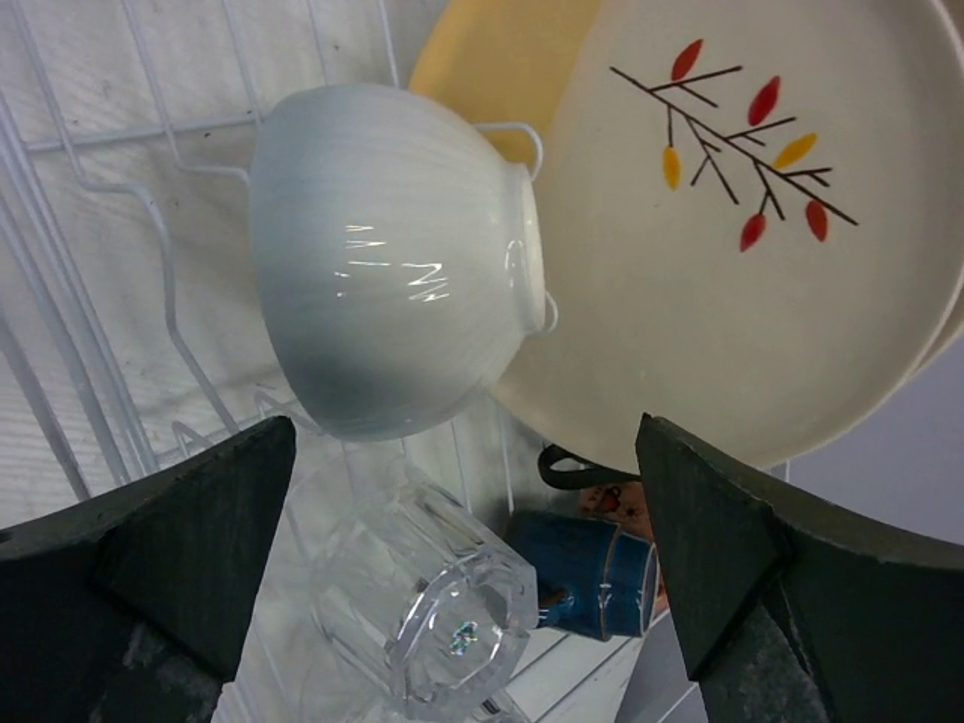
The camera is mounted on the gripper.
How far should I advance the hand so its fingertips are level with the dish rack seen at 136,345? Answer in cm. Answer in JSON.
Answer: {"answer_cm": 7.2}
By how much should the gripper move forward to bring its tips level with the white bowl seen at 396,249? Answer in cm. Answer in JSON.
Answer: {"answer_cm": 4.0}
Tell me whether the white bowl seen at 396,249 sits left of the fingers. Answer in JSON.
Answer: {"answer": true}
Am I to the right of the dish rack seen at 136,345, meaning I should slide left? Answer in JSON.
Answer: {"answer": true}
